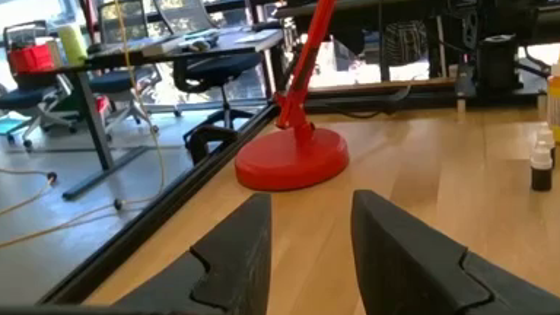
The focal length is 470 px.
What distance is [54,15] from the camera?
3675 mm

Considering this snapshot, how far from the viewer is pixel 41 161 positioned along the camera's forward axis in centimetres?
325.6

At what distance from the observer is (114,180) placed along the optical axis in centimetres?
272.0

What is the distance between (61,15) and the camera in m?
3.663

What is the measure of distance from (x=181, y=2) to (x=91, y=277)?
116.76 inches

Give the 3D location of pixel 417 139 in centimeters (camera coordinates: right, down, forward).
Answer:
(18.9, -2.5, 65.2)

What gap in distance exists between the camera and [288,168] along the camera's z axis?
0.577 m

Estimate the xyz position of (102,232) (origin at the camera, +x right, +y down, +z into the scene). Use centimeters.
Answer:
(-81.3, 34.4, 216.4)

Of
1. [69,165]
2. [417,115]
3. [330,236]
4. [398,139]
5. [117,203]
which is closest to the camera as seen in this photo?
[330,236]

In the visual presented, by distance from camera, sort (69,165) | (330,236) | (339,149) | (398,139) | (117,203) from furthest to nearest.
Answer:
(69,165), (117,203), (398,139), (339,149), (330,236)

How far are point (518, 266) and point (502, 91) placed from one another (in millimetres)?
407

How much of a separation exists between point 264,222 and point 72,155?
346.0cm

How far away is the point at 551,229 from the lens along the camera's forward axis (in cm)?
41.4

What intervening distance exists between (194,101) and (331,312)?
3.223 meters

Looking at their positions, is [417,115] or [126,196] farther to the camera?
[126,196]

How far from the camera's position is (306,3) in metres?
1.073

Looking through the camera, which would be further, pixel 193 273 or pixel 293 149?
pixel 293 149

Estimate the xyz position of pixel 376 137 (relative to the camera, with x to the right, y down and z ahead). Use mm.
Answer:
(139, -29, 684)

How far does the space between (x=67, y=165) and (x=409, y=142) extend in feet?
9.458

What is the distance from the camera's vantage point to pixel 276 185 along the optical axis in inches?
22.76

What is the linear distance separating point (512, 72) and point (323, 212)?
390 mm

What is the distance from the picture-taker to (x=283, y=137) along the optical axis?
0.674 m

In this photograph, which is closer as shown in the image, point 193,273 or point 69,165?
point 193,273
